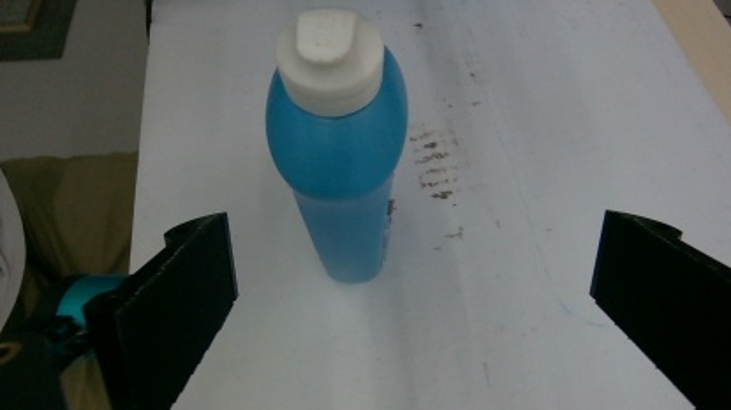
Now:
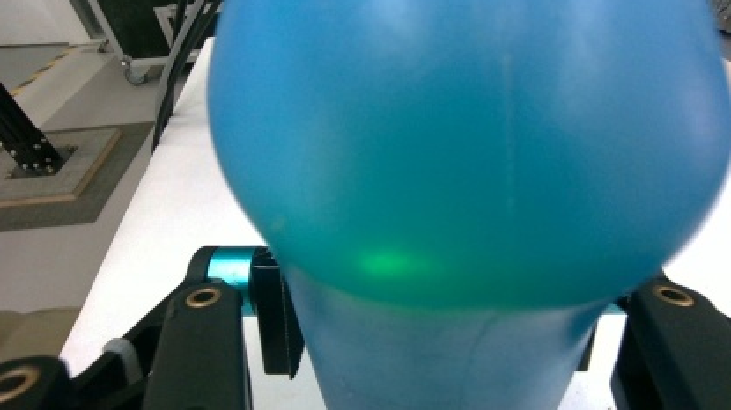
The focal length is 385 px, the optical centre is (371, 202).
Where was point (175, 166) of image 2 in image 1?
[171, 46]
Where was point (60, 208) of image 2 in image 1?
[17, 40]
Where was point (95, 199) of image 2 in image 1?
[54, 32]
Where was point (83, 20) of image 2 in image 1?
out of view
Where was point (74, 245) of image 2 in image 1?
[49, 83]
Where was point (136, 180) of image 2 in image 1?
[93, 10]
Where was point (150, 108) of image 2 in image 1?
out of view
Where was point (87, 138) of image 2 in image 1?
out of view
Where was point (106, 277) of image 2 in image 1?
[147, 143]
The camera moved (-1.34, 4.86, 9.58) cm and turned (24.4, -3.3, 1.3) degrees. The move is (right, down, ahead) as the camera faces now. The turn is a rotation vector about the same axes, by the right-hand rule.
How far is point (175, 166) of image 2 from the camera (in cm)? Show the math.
Same point in image 1: (171, 46)
Lens distortion: small
With the camera's turn undone = (171, 46) rotated by (-24.4, 3.3, -1.3) degrees = (210, 223)
Parallax in y = 223 - 166 = 57 px
Pixels from centre = 223 - 202 = 21 px
Depth = (focal length * move down - pixels from centre * move ahead) / parallax = (385 * 4.86 - 21 * 9.58) / 57 = (1871.1 - 201.18) / 57 = 1669.92 / 57 = 29.3 cm
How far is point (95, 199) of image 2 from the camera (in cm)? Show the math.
Same point in image 1: (54, 32)
Lens distortion: small
With the camera's turn undone = (54, 32) rotated by (-24.4, 3.3, -1.3) degrees = (111, 215)
Parallax in x = 111 - 95 = 16 px
Pixels from centre = 111 - 371 = -260 px
Depth = (focal length * move right - pixels from centre * move ahead) / parallax = (385 * (-1.34) - (-260) * 9.58) / 16 = (-515.9 - (-2490.8)) / 16 = 1974.9 / 16 = 123.4 cm
